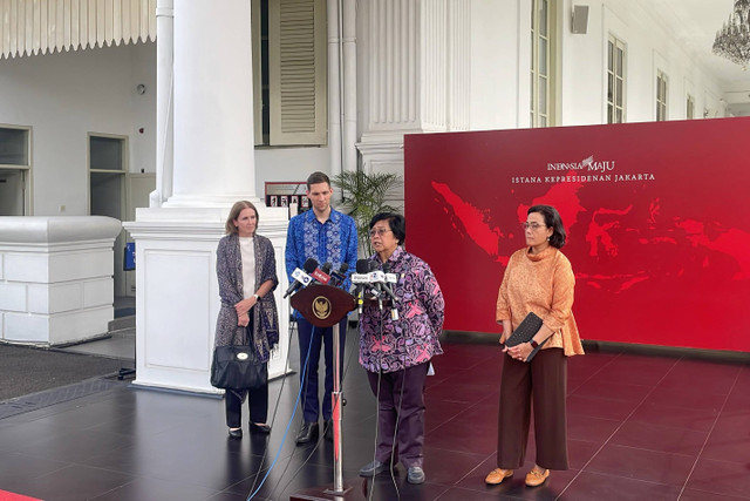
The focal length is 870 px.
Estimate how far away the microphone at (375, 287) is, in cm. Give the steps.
Opposite edges: (373, 258), (373, 303)
True size across the view: about 19.7 cm
Size in the image = 303 - 258 = 45 px
Distance = focal length * true size / size in the image = 870 * 19.7 / 45 = 380.9 cm
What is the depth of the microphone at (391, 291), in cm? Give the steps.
Opposite edges: (390, 271), (393, 320)
True size across the view: about 21.6 cm
Size in the image = sqrt((393 - 390)^2 + (320 - 271)^2) = 49 px
Distance = focal length * true size / size in the image = 870 * 21.6 / 49 = 383.5 cm
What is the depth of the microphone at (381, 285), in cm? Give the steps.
Opposite edges: (379, 270), (379, 297)
True size across the view: about 12.2 cm
Size in the image = 297 - 270 = 27 px
Distance = focal length * true size / size in the image = 870 * 12.2 / 27 = 393.1 cm
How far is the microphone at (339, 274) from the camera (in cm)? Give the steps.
Opposite edges: (341, 263), (341, 285)
True size across the view: about 9.8 cm
Size in the image = 285 - 263 = 22 px
Distance = focal length * true size / size in the image = 870 * 9.8 / 22 = 387.5 cm
